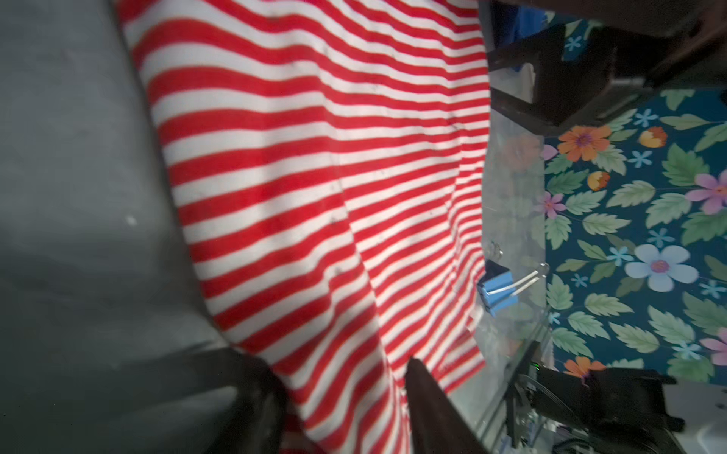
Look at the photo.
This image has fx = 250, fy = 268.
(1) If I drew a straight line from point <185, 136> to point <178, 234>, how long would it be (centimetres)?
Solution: My estimate is 2.7 centimetres.
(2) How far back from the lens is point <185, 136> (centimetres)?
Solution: I'd say 6.4 centimetres.
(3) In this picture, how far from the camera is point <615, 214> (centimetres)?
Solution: It's 54.8 centimetres away.
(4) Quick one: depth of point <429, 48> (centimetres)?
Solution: Somewhere near 14.5 centimetres.
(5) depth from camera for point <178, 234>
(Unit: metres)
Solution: Estimated at 0.075 metres.
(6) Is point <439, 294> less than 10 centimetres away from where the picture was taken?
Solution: no
